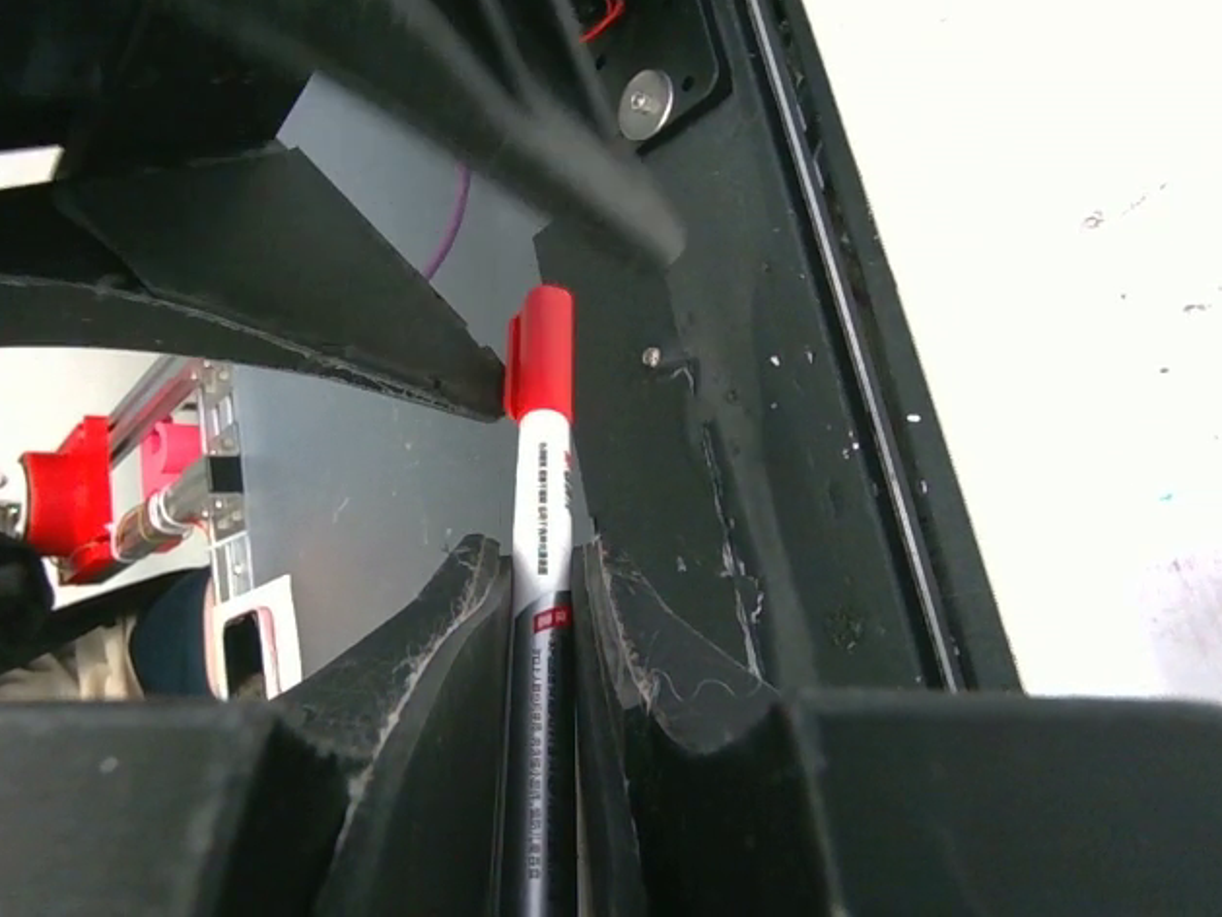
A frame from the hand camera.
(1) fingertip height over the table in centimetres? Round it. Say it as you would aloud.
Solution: Seventeen centimetres
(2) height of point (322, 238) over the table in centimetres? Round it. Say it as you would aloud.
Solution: Twenty centimetres
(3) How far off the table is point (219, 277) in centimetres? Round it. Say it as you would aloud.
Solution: Twenty-two centimetres
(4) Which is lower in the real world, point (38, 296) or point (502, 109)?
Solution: Point (502, 109)
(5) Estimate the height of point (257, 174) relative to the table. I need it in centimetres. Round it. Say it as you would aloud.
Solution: Twenty-one centimetres
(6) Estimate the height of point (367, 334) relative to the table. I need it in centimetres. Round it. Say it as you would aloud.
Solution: Nineteen centimetres
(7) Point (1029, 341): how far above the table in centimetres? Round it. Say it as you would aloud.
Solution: Zero centimetres
